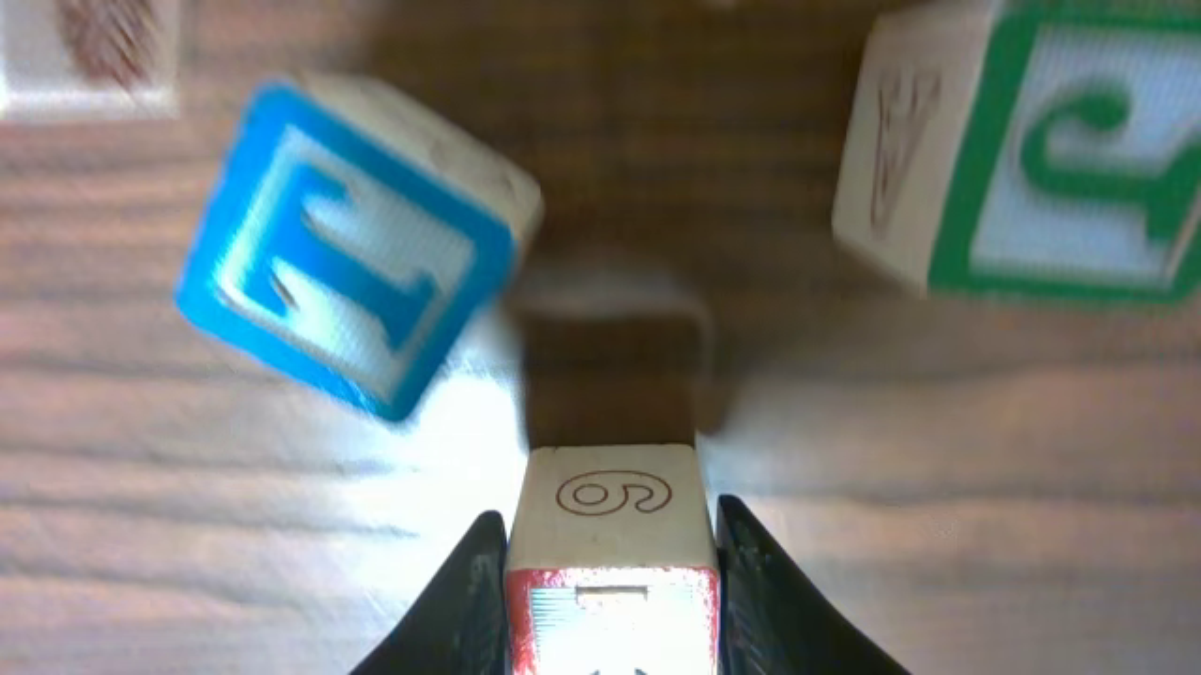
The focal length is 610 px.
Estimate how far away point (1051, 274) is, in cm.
6.6
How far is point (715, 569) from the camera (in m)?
0.081
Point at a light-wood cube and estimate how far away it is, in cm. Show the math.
Location: (610, 570)
Edge pixels: (507, 560), (715, 558)
Apparent size = √((715 − 507)² + (560 − 558)²) = 208 px
Physical size ≈ 2.8 cm
Depth = focal length × physical size / apparent size = 610 × 2.8 / 208 = 8.2 cm
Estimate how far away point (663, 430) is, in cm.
10.8
